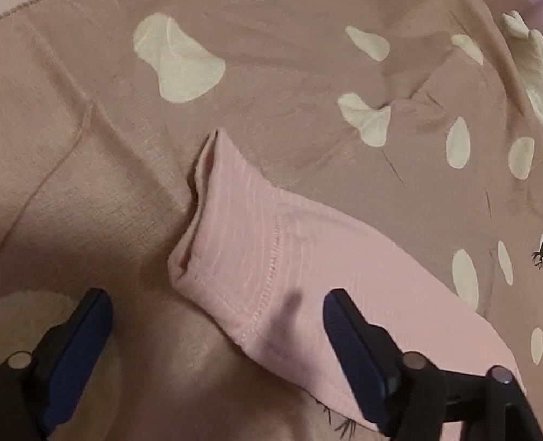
The dotted mauve blanket at [275, 32] appears at a camera distance of 26.6 cm.
From the dotted mauve blanket at [275, 32] to the spot at pixel [361, 50] it is 15.6 cm.
The spot at pixel [189, 244] appears at a camera distance of 12.9 cm.
The spot at pixel [429, 143] lies at a distance from the spot at pixel [398, 403] of about 34.2 cm.
